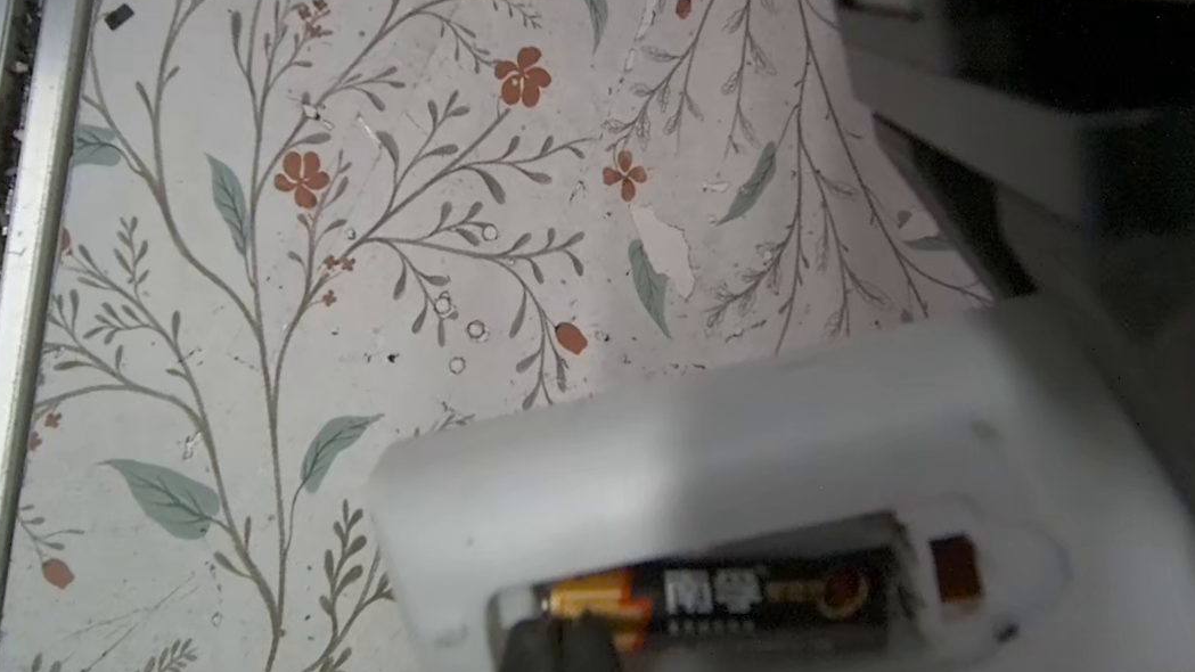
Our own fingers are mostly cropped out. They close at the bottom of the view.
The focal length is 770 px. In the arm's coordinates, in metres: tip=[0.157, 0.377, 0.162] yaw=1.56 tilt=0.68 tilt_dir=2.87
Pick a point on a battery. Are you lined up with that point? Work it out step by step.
Battery: pixel (688, 601)
Going straight down, the gripper lands at: (458, 499)
Offset right in the picture ≈ 0.017 m
Offset up in the picture ≈ 0.006 m (measured in the arm's xy plane; from this camera angle, the point appears below the landing spot)
Picture right, in the arm's axes = (cos(yaw), sin(yaw)) = (cos(1.56), sin(1.56)) = (0.011, 1.000)
Picture up, in the arm's axes = (-sin(yaw), cos(yaw)) = (-1.000, 0.011)
Move = offset right × picture right + offset up × picture up = 0.017 × (0.011, 1.000) + 0.006 × (-1.000, 0.011) = (-0.006, 0.017) m
Target = tip + move = (0.157, 0.377) + (-0.006, 0.017) = (0.151, 0.394) m
Distance to move = √((-0.006)² + 0.017²) = 0.018 m
Lined up (within 0.02 m)? 0.018 < 0.02, so yes
